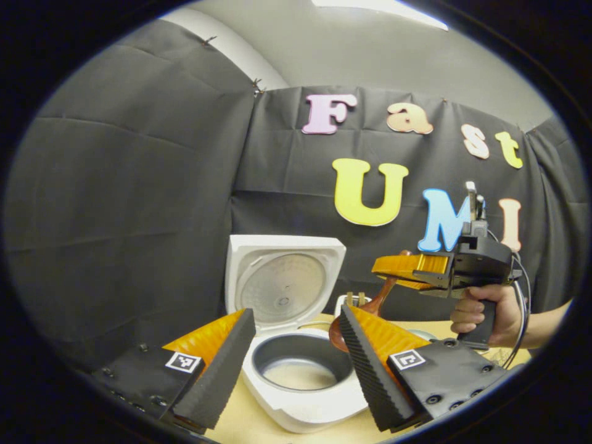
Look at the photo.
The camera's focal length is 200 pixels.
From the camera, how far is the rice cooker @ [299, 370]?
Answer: 37.7 cm
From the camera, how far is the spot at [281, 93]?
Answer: 101.7 cm
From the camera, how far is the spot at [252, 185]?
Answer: 100.8 cm
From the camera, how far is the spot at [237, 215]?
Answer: 101.4 cm
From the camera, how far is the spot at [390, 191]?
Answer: 82.0 cm
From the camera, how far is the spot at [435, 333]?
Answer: 54.9 cm
